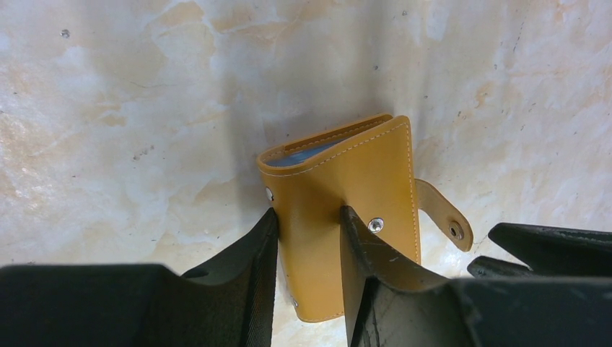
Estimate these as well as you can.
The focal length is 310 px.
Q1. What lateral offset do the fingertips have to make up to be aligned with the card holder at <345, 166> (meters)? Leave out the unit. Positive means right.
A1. 0.015

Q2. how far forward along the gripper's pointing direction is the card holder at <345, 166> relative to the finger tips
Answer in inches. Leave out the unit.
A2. 0.3

